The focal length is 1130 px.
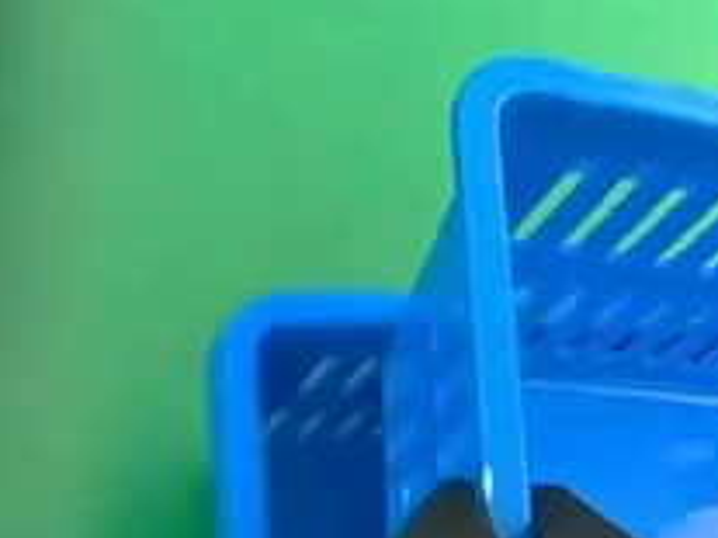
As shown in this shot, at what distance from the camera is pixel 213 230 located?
0.24 metres

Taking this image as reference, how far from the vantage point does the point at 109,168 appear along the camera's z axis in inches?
9.10

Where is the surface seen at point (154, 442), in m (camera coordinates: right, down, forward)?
(-0.039, 0.034, 0.217)

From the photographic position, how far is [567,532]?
89 mm

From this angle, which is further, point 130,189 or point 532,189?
point 130,189

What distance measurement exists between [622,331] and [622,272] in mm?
15

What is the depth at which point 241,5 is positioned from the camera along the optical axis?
256 millimetres

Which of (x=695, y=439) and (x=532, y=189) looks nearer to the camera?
(x=532, y=189)

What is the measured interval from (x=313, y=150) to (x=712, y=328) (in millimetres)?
108

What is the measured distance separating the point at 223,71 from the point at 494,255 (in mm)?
150

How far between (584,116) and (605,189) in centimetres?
1.5

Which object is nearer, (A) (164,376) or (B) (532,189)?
(B) (532,189)

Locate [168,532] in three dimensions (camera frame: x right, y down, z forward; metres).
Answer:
(-0.036, 0.050, 0.213)

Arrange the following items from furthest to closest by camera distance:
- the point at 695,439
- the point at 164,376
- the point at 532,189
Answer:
the point at 164,376
the point at 695,439
the point at 532,189

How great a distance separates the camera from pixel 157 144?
23.7 cm

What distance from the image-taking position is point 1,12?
0.764ft

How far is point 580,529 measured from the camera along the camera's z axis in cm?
9.0

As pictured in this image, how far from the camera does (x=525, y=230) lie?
0.15 meters

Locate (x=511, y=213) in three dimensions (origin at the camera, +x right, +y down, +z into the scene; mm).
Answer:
(20, -7, 144)

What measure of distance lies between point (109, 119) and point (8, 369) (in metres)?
0.06

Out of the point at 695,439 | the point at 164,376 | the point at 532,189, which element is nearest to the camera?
the point at 532,189

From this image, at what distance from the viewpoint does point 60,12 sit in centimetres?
23.8

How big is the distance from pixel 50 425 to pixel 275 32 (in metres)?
0.10
